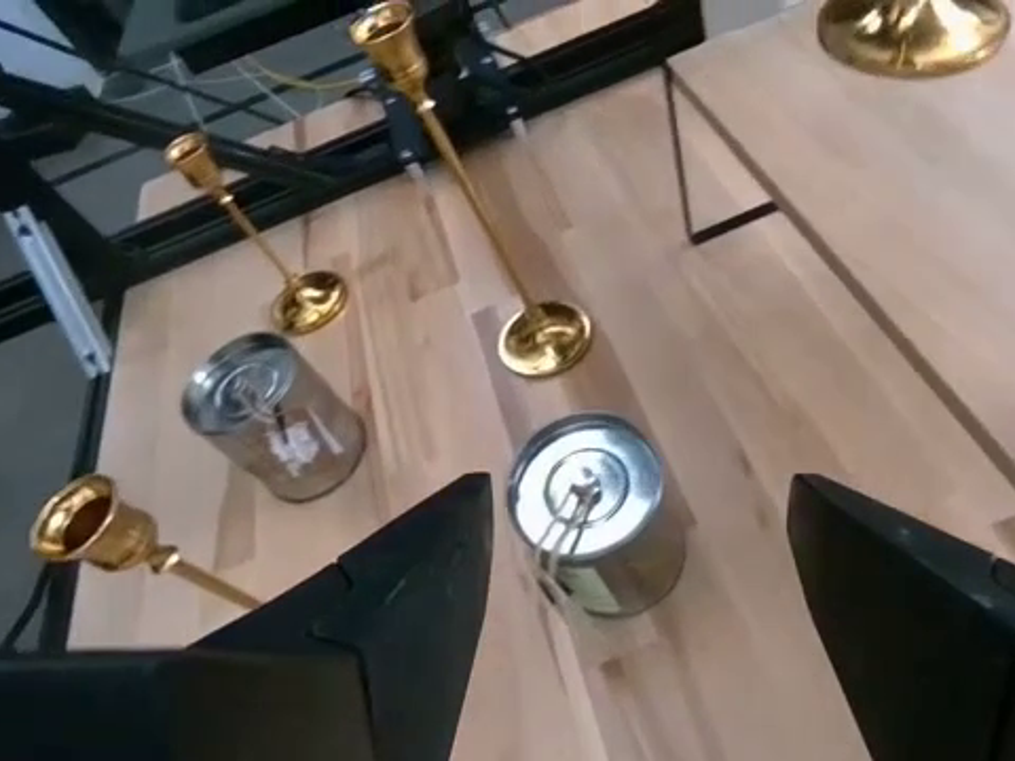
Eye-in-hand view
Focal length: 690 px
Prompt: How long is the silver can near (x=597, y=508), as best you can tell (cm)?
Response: 11.1 cm

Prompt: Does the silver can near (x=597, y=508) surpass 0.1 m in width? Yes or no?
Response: No

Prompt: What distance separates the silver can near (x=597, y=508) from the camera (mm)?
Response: 312 mm

